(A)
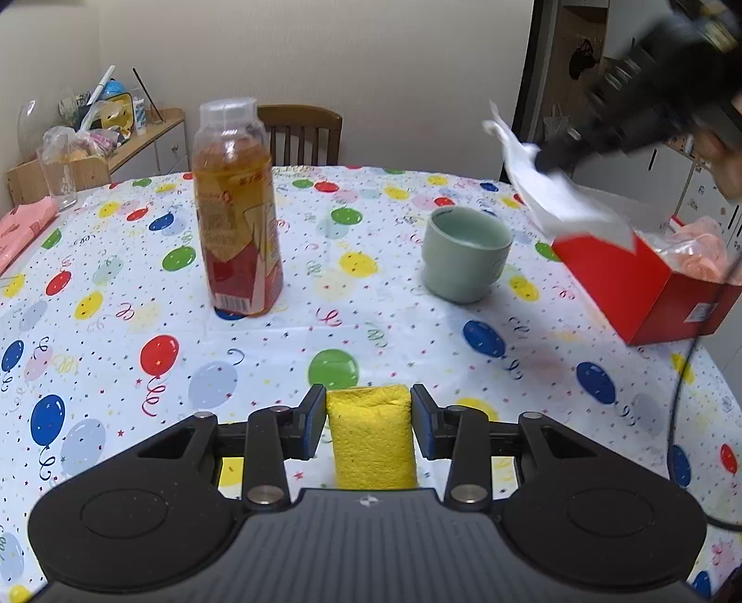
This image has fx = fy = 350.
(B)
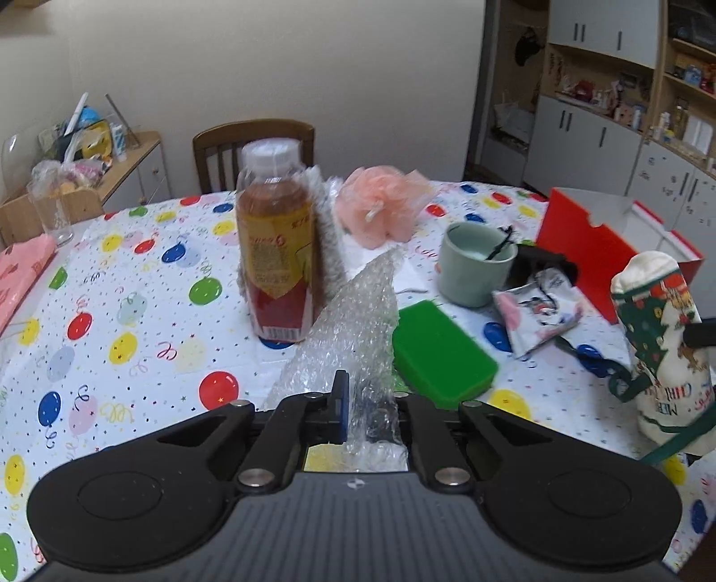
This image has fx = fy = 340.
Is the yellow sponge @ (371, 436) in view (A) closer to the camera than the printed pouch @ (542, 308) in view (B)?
yep
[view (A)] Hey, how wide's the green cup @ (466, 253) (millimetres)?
about 78 mm
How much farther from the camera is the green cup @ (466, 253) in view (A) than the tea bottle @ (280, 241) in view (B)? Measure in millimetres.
42 mm
